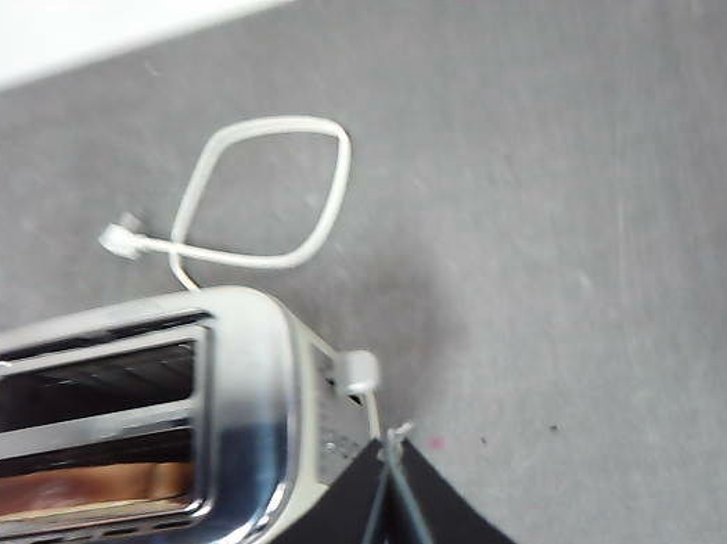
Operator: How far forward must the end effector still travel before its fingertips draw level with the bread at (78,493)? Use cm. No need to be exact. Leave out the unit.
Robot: 17
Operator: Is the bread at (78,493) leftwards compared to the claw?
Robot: Yes.
